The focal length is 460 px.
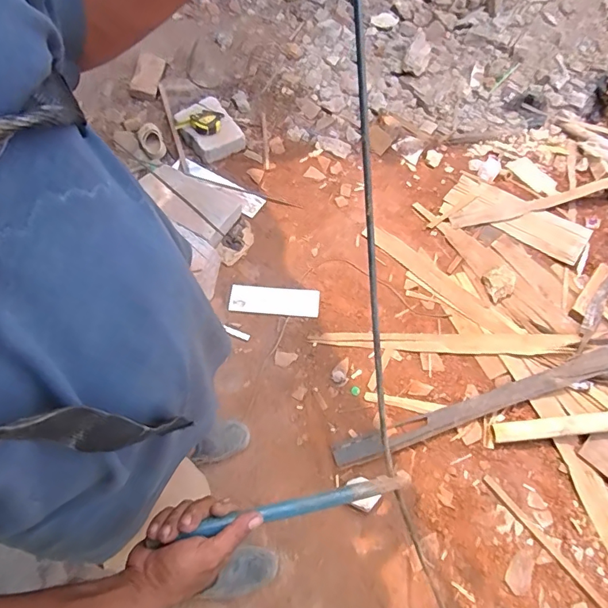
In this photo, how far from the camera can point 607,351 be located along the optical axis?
4.784 feet

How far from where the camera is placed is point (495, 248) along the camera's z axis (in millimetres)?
1633

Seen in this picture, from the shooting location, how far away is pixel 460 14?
2.245 metres

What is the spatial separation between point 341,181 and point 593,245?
953 millimetres

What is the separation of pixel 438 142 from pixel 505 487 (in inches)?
52.71

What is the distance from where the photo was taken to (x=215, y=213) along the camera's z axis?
157.1 cm

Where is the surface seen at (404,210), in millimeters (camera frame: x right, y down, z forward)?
(378, -350, 1722)

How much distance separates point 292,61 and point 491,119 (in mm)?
925

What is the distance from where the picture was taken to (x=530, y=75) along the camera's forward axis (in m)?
2.097

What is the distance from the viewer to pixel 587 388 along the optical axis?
4.684ft

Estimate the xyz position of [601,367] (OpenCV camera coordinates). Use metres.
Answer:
(0.923, 0.197, 1.426)

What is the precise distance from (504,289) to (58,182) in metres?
1.529

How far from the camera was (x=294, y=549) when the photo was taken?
3.916 feet

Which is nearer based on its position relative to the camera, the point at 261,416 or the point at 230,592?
the point at 230,592

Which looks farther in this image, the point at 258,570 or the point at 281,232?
the point at 281,232

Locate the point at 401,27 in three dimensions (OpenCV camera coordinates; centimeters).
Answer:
(47.4, -134.5, 223.3)

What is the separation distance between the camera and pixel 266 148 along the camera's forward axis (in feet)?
5.971

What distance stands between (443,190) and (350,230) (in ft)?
1.509

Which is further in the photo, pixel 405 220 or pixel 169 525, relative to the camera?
pixel 405 220

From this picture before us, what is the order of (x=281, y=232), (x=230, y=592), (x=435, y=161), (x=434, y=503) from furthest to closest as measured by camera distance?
(x=435, y=161), (x=281, y=232), (x=434, y=503), (x=230, y=592)

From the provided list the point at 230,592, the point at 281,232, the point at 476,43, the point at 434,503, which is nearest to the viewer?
the point at 230,592

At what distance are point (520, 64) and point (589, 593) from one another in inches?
82.15

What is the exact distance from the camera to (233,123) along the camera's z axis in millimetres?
1792
